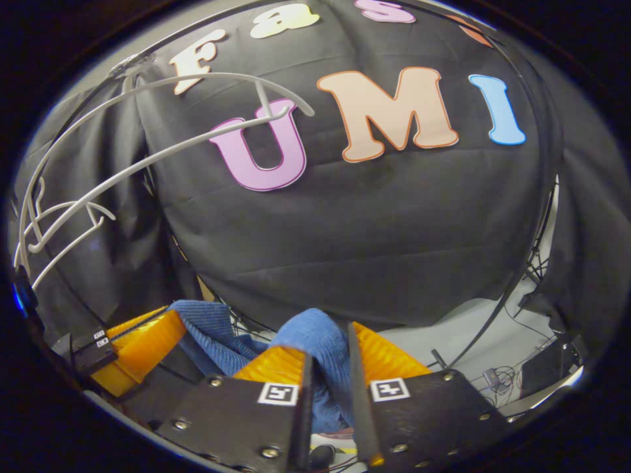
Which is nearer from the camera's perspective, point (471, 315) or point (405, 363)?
point (405, 363)

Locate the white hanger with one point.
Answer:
[166,154]

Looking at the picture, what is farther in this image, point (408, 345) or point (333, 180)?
point (408, 345)

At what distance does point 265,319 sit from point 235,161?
0.847 m

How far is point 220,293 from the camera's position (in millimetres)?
870

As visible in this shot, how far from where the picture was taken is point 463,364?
820 mm

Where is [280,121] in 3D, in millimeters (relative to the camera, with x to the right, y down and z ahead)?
(-99, -353, 485)

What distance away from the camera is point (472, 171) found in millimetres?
458

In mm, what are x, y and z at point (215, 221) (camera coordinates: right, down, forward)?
(-345, -60, 672)

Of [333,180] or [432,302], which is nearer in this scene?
[333,180]

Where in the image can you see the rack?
(139,164)

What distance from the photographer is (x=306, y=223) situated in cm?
63.1

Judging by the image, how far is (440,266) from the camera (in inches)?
25.47

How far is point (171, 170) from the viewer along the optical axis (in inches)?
23.11

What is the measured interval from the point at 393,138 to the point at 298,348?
0.551 meters

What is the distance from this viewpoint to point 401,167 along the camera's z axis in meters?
0.503

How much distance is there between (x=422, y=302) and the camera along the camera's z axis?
77.5 centimetres

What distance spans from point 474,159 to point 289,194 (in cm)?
56.4

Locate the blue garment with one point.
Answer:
[314, 328]

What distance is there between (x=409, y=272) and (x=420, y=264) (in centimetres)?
5.6
